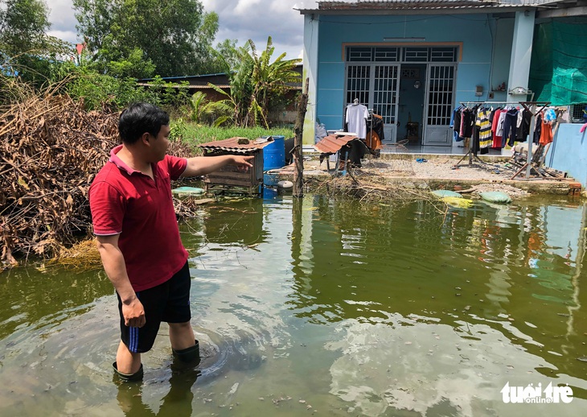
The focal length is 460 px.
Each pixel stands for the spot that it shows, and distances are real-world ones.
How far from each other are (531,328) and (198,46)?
30.3 m

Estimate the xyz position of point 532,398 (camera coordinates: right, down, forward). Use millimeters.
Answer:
(1649, 1306, 3164)

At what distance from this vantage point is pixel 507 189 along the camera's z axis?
10.4 metres

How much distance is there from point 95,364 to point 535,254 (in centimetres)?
545

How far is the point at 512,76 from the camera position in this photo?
1384 centimetres

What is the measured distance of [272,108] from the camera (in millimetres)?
18094

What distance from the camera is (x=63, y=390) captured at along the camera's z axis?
3129 mm

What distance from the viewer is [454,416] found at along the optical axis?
9.59 feet

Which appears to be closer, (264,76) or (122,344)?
(122,344)

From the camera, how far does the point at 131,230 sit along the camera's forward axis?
2664mm

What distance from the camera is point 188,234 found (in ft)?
22.6

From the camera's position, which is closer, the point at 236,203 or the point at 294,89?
the point at 236,203

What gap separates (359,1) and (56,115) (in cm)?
1012

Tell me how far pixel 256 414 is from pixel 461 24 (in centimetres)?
1535

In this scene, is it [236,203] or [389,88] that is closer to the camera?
[236,203]

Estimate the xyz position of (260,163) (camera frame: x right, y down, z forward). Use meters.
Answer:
(-0.69, -0.96, 9.67)

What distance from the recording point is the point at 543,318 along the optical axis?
14.1ft

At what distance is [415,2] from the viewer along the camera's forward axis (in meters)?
13.7

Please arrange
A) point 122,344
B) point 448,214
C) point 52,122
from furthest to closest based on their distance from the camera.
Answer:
point 448,214
point 52,122
point 122,344

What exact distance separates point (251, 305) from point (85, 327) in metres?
1.49

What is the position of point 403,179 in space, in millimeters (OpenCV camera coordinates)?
(2567, -686, 10734)

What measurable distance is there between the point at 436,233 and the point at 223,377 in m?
4.72

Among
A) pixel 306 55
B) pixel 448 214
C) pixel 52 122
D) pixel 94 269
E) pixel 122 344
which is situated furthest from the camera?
pixel 306 55
